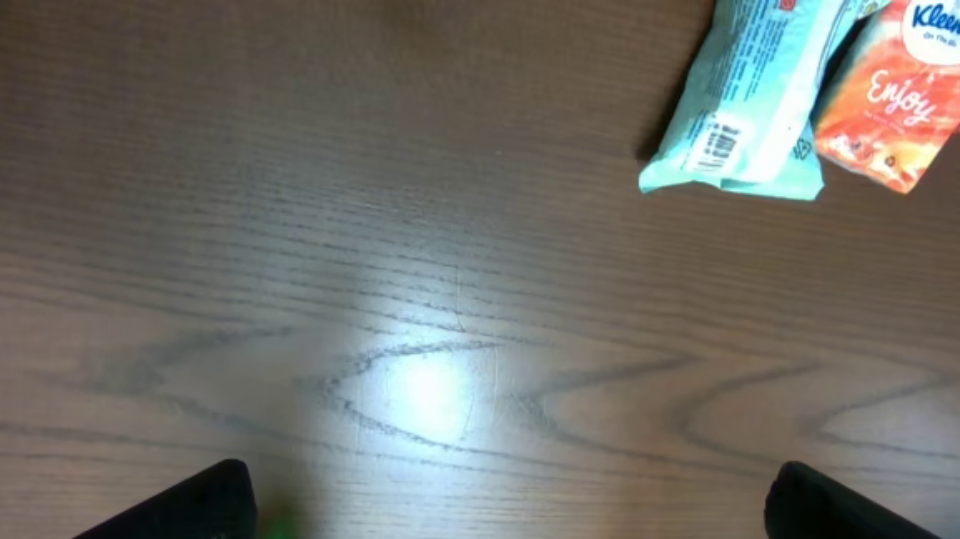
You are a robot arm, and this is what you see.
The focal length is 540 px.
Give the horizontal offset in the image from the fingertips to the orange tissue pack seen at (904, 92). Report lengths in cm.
right: 16.9
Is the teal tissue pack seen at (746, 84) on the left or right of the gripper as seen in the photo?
right
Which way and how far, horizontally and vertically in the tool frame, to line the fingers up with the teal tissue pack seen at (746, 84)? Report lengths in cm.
right: 9.5 / up: 5.6
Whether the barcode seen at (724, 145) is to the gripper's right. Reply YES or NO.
YES
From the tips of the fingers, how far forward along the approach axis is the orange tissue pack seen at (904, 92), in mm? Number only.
173
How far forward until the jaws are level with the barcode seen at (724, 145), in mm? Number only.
161
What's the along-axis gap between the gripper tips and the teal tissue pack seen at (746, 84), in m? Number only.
0.159
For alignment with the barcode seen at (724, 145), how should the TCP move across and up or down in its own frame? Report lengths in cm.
right: 9.2 / up: 3.1
